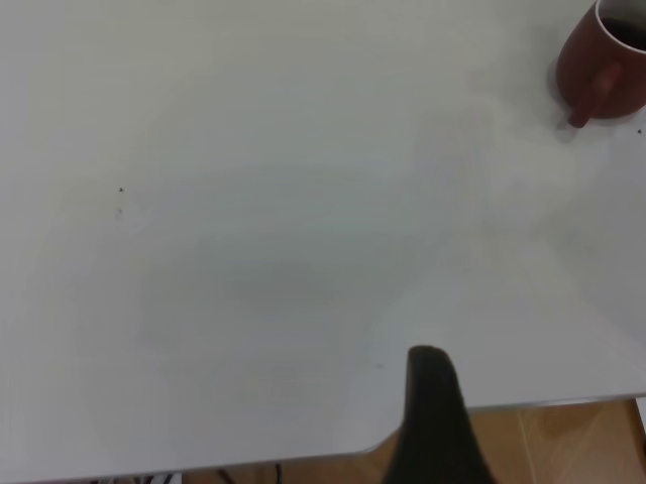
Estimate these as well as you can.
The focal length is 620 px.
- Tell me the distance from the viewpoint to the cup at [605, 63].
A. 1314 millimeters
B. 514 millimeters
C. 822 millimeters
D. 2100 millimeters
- B. 514 millimeters
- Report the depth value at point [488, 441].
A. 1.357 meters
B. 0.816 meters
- A. 1.357 meters
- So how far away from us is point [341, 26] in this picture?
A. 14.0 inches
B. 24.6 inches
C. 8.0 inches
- B. 24.6 inches
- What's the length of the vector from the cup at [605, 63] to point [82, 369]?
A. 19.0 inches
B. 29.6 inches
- A. 19.0 inches
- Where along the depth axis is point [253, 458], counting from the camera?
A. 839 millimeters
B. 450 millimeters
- B. 450 millimeters
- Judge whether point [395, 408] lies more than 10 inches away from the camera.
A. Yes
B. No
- A. Yes
